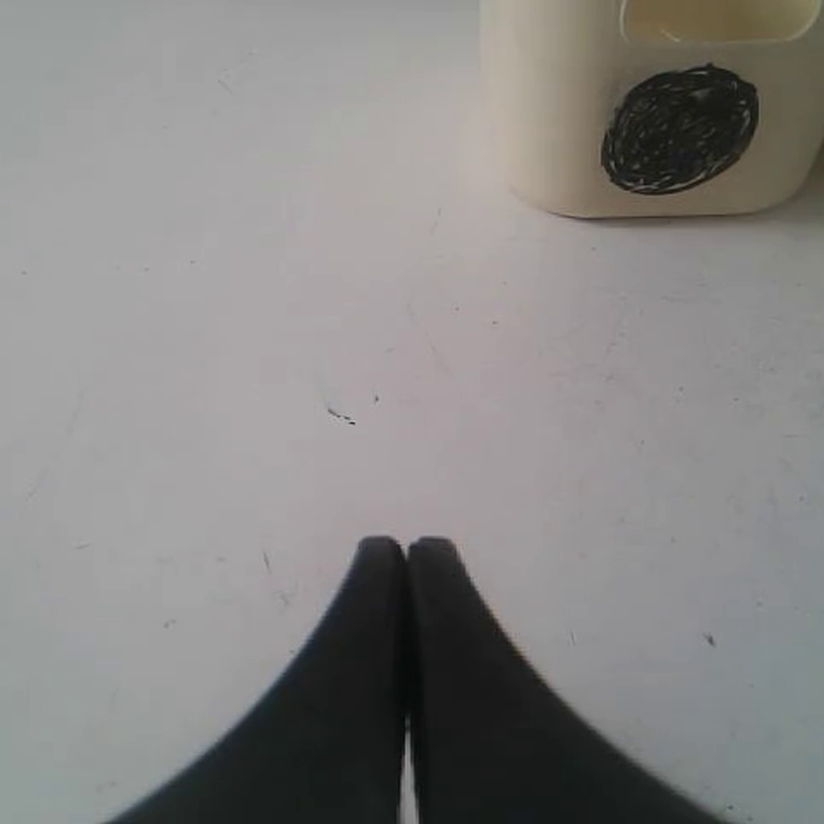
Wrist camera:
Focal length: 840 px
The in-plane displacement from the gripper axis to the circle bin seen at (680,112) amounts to 123 millimeters right and 48 millimeters up.
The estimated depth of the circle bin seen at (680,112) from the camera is 373 millimeters.
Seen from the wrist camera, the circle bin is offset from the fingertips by 123 millimeters right.
